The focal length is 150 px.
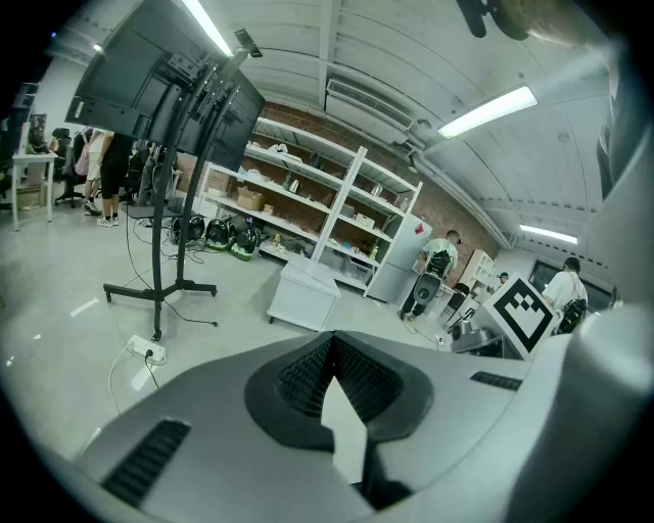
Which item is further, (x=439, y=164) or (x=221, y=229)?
(x=439, y=164)

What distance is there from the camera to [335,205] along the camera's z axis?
2.061 m

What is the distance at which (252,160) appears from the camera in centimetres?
234.3

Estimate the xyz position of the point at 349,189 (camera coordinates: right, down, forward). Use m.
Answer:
(0.265, -0.946, 2.010)

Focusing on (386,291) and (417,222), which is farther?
(386,291)

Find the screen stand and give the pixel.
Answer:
(158, 205)

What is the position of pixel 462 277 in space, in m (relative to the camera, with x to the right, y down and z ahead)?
(3.491, 0.498, 3.387)

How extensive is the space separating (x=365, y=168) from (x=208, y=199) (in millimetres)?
2894

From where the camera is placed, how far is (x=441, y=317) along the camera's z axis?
3247mm

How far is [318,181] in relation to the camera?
99.39 inches

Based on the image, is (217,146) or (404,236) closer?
(217,146)

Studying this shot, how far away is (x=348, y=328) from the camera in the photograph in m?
1.612

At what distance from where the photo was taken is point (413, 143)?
2.048m

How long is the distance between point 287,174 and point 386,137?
1.800m

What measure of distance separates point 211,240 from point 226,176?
149.6 cm

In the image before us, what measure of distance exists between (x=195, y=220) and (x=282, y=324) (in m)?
1.542

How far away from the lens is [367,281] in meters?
2.506

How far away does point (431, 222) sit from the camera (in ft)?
9.566
